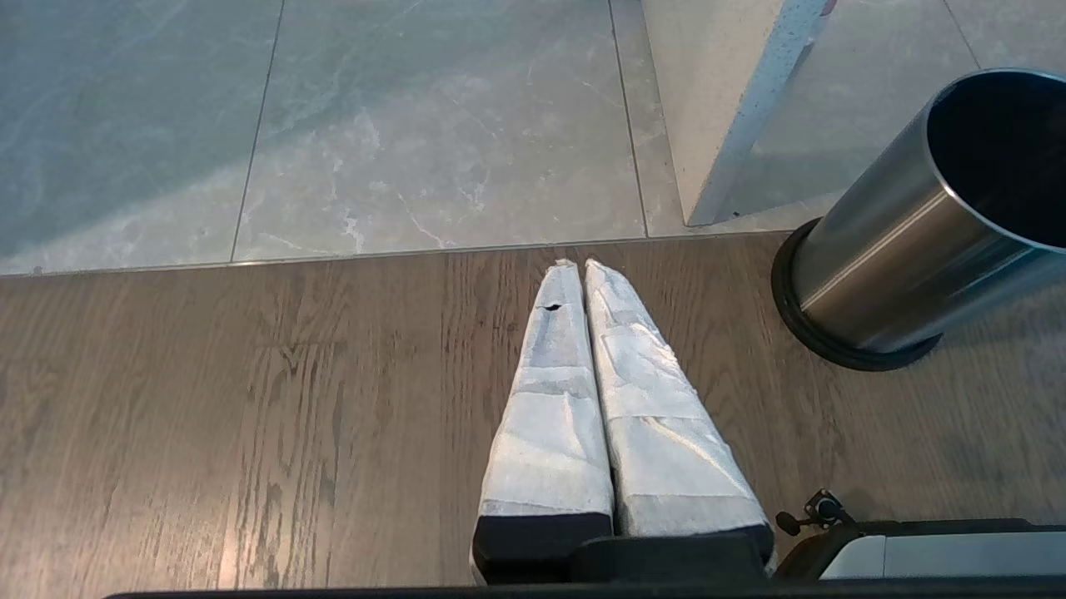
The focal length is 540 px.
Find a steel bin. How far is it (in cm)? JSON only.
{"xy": [899, 249], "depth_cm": 53.2}
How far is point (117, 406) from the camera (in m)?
0.703
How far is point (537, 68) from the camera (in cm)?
93.3
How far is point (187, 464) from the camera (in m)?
0.672
